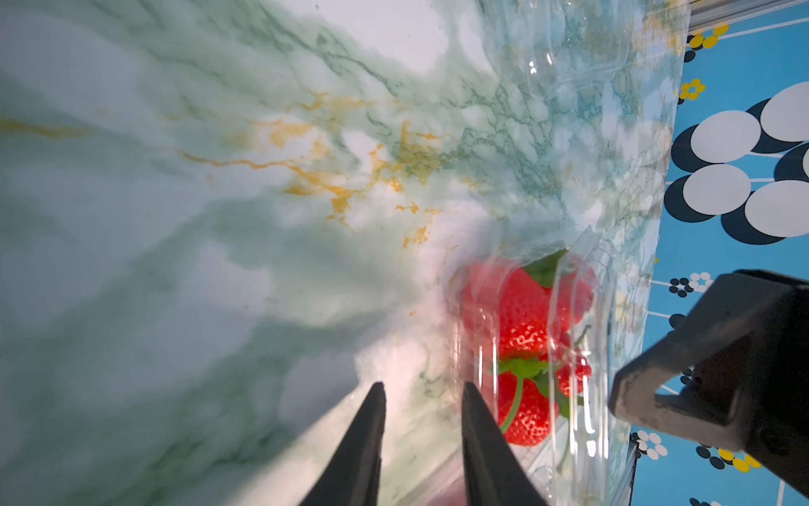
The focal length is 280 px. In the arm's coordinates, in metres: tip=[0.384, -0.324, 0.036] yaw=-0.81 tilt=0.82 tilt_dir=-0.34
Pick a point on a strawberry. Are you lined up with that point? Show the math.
Strawberry: pixel (529, 426)
Where the gripper would land, going straight down: (384, 373)
Gap right in the picture ≈ 0.052 m
Gap up in the picture ≈ -0.030 m
Picture right, in the arm's axes = (cos(yaw), sin(yaw)) = (cos(-0.81), sin(-0.81)) = (0.689, -0.724)
Picture up, in the arm's axes = (-sin(yaw), cos(yaw)) = (0.724, 0.689)
Move = gap right × picture right + gap up × picture up = 0.052 × (0.689, -0.724) + (-0.030) × (0.724, 0.689) = (0.014, -0.058) m
Target = tip + move = (0.384, -0.324) + (0.014, -0.058) = (0.398, -0.382) m
Distance to move = √(0.014² + (-0.058)²) = 0.060 m
Lined up (within 0.02 m)? 0.060 ≥ 0.02, so no
